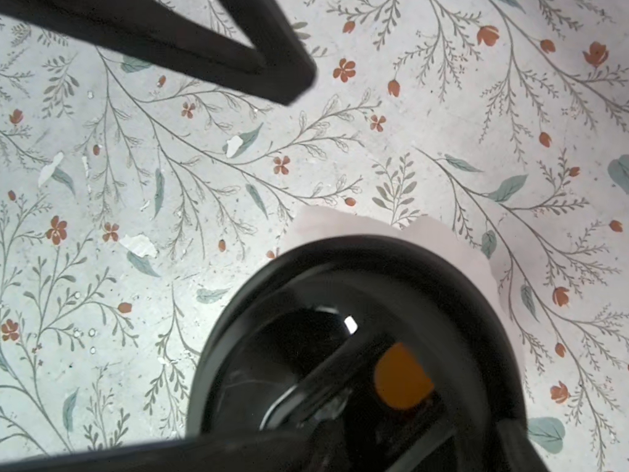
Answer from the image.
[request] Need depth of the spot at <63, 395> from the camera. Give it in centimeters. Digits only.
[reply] 37
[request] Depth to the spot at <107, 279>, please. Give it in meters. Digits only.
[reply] 0.36
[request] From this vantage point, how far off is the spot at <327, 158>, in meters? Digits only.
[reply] 0.30
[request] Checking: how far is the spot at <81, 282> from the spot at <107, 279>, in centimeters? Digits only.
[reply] 2
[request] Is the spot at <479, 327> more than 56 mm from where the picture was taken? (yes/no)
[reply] yes
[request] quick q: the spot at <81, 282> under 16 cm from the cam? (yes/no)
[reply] no
